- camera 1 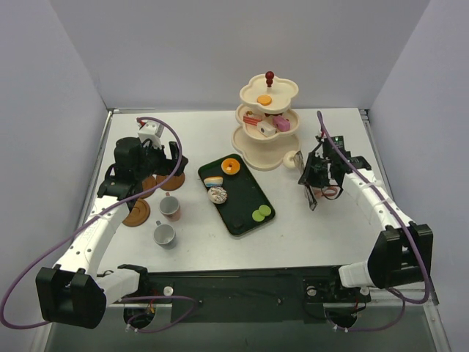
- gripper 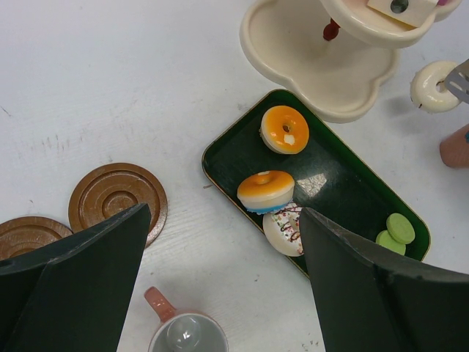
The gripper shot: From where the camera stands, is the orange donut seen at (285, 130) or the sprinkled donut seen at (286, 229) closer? the sprinkled donut
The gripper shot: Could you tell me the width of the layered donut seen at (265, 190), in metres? around 0.068 metres
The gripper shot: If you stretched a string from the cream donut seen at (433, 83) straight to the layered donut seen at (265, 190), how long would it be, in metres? around 0.283 metres
